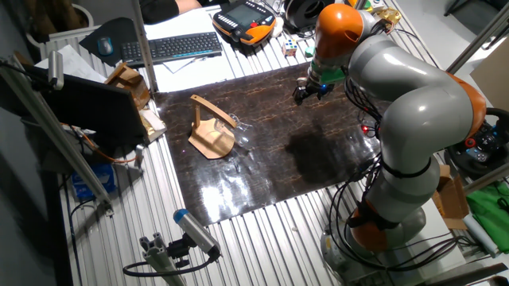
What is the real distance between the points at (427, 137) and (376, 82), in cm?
19.3
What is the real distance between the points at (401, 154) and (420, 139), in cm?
5.1
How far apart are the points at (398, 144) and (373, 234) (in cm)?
31.4
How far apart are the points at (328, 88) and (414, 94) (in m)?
0.591
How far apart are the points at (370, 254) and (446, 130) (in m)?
0.432
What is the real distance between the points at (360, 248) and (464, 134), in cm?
41.3
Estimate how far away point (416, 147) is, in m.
0.710
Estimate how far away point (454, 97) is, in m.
0.699
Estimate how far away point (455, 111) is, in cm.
69.3
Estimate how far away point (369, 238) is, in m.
0.937
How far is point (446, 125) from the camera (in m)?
0.690
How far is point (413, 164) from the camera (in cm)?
75.1
